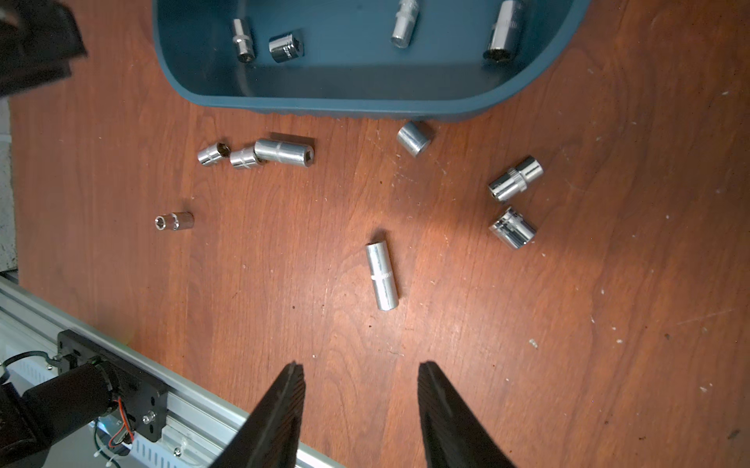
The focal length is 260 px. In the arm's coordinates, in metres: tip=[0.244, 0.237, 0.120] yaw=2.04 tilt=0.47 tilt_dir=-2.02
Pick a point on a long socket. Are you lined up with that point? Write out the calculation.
Long socket: at (381, 276)
Spot straight below the gripper: (411, 289)
Offset right in the picture: about -0.020 m
Offset up in the picture: about 0.011 m
Picture right, in the arm's axes = (cos(yaw), sin(yaw)) = (cos(2.04), sin(2.04)) = (-0.452, 0.892)
Picture up, in the arm's axes = (-sin(yaw), cos(yaw)) = (-0.892, -0.452)
Move = offset right * picture right + offset up * picture up = -0.020 * (-0.452, 0.892) + 0.011 * (-0.892, -0.452) = (-0.001, -0.023) m
Goal = tip + move = (0.244, 0.237) + (-0.001, -0.023) = (0.243, 0.214) m
Distance to move = sqrt((-0.001)^2 + (-0.023)^2) = 0.023 m
Lined up (within 0.02 m)? 0.023 >= 0.02, so no
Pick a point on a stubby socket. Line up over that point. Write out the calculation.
Stubby socket: at (414, 138)
Spot straight below the gripper: (411, 289)
Offset right in the picture: about 0.002 m
Offset up in the picture: about 0.101 m
Picture right, in the arm's axes = (cos(yaw), sin(yaw)) = (cos(2.04), sin(2.04)) = (-0.452, 0.892)
Picture up, in the arm's axes = (-sin(yaw), cos(yaw)) = (-0.892, -0.452)
Move = offset right * picture right + offset up * picture up = 0.002 * (-0.452, 0.892) + 0.101 * (-0.892, -0.452) = (-0.091, -0.044) m
Goal = tip + move = (0.244, 0.237) + (-0.091, -0.044) = (0.153, 0.193) m
Distance to move = sqrt((-0.091)^2 + (-0.044)^2) = 0.101 m
Lined up before the move (within 0.02 m)? 0.101 >= 0.02, so no
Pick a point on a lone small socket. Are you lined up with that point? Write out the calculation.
Lone small socket: at (174, 221)
Spot straight below the gripper: (411, 289)
Offset right in the picture: about -0.222 m
Offset up in the picture: about 0.043 m
Picture right, in the arm's axes = (cos(yaw), sin(yaw)) = (cos(2.04), sin(2.04)) = (-0.452, 0.892)
Picture up, in the arm's axes = (-sin(yaw), cos(yaw)) = (-0.892, -0.452)
Move = offset right * picture right + offset up * picture up = -0.222 * (-0.452, 0.892) + 0.043 * (-0.892, -0.452) = (0.062, -0.217) m
Goal = tip + move = (0.244, 0.237) + (0.062, -0.217) = (0.306, 0.020) m
Distance to move = sqrt(0.062^2 + (-0.217)^2) = 0.226 m
Lined up (within 0.02 m)? 0.226 >= 0.02, so no
